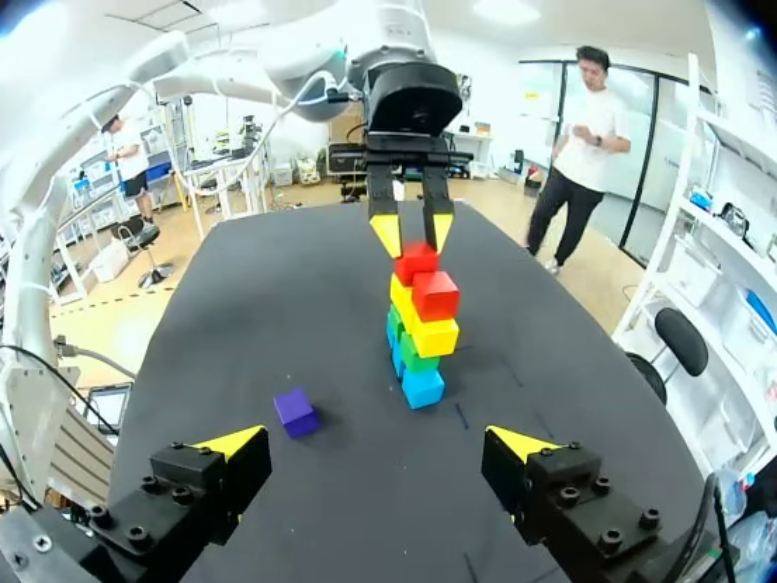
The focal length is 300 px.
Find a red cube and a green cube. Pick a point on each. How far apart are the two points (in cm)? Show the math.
Red cube: at (436, 294), depth ≈ 22.8 cm
Green cube: at (416, 364), depth ≈ 26.8 cm
Offset in the image plane ≈ 6.0 cm
Depth offset = 26.8 - 22.8 = 4.0 cm
Total distance = sqrt(offset in the image plane^2 + depth offset^2) = sqrt(6.0^2 + 4.0^2) = 7.2 cm
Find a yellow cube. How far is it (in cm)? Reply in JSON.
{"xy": [436, 336], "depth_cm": 23.9}
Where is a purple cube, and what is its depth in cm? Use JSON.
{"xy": [295, 410], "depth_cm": 24.1}
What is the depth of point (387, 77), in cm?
16.1
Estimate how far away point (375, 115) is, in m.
0.191
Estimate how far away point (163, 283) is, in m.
1.782
